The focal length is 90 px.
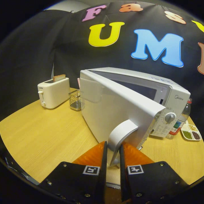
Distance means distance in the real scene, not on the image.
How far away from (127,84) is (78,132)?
0.283m

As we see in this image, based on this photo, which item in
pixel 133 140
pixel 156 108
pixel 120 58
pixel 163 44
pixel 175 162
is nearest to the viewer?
pixel 156 108

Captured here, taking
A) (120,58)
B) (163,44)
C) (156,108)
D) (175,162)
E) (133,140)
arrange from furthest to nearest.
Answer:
1. (120,58)
2. (163,44)
3. (175,162)
4. (133,140)
5. (156,108)

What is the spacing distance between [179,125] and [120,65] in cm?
55.2

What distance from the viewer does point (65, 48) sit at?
73.7 centimetres

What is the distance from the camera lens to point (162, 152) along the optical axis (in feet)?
0.758

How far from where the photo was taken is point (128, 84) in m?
0.292

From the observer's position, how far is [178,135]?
296mm

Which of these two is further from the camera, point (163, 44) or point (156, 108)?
point (163, 44)

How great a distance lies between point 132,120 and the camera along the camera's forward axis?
0.120 m

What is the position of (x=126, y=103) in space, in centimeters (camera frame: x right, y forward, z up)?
(3.4, 12.7, -0.1)

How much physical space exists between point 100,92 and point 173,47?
1.945 feet

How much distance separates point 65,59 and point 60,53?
0.446ft

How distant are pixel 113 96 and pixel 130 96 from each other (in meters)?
0.035

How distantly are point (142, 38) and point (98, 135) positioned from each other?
68.7 cm

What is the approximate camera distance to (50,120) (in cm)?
42.3

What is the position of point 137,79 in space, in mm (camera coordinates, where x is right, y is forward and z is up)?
(110, 272, 82)

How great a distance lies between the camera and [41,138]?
30.0 centimetres

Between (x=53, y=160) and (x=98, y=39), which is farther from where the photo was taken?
(x=98, y=39)

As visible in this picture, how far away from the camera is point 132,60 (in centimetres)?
54.1

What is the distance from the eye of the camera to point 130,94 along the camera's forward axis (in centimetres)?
13.1

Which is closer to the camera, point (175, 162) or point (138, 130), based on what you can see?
point (138, 130)

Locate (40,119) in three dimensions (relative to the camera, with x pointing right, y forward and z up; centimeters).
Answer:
(-34.2, 42.2, -10.5)
